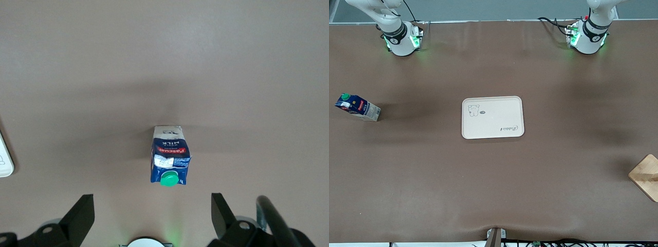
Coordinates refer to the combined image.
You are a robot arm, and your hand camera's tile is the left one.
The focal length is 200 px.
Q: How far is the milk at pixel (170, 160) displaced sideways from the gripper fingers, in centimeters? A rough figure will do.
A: 2 cm right or so.
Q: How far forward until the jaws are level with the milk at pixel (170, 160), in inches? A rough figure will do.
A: The milk at pixel (170, 160) is 8 in ahead.
